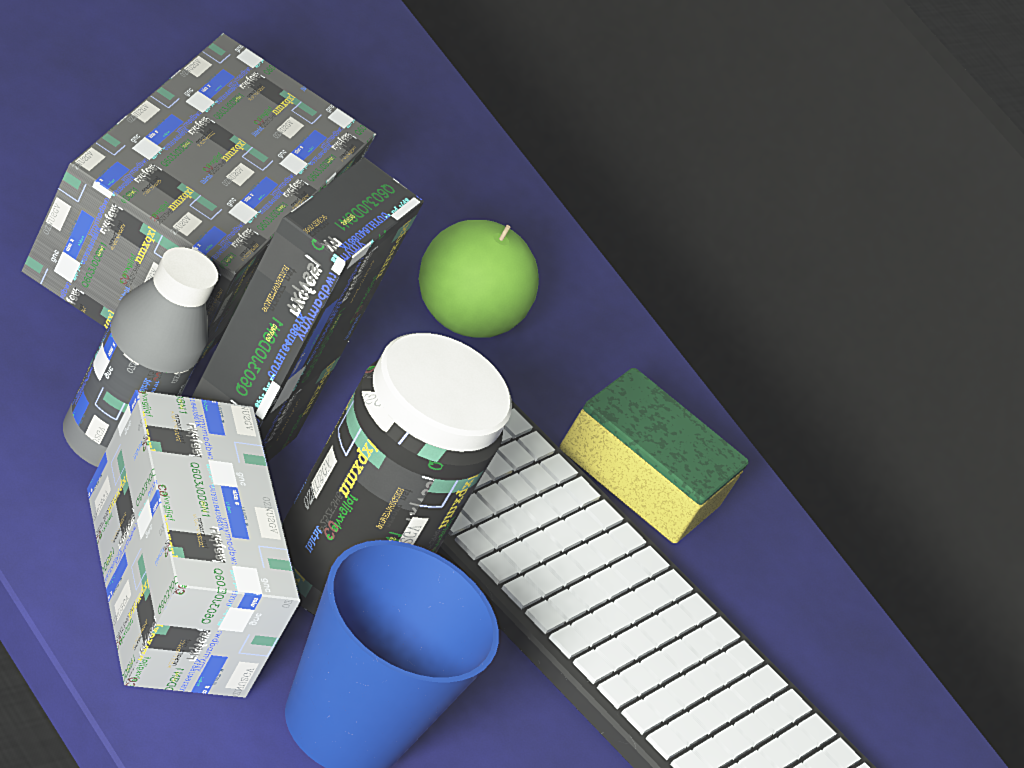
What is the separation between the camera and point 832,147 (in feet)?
7.248

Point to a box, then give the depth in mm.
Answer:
[192, 183], 1775 mm

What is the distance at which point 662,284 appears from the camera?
2350 millimetres

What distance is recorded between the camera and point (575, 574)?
178.0 centimetres

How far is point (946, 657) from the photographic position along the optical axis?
2196mm

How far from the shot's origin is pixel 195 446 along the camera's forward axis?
163.4 cm

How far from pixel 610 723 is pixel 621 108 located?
0.745 meters

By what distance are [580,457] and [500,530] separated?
0.356 ft

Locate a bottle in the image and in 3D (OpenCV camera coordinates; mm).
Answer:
[143, 349], at (-187, -18, 1656)

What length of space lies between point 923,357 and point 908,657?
347 mm

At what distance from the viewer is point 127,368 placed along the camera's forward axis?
1.665 metres

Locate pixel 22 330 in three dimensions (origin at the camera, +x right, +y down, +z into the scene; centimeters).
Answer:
(-26.4, -2.9, 175.8)

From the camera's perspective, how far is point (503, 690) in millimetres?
1716

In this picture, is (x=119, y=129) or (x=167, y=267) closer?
(x=167, y=267)

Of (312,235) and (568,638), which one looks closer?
(312,235)

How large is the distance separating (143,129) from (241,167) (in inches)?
2.28

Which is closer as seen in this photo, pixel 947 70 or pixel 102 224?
pixel 102 224

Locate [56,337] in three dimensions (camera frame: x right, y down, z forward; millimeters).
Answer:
(-247, -25, 1766)

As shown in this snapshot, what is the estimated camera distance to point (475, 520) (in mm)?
1777
